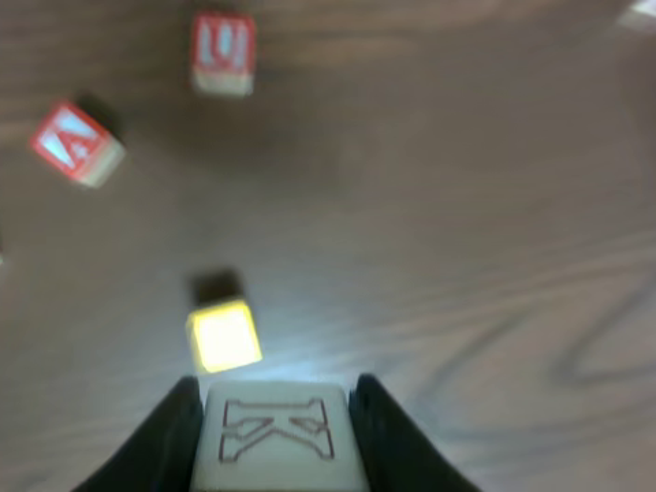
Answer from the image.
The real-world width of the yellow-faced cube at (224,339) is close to 3.3 centimeters.
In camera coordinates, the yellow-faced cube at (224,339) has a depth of 23.1 centimeters.
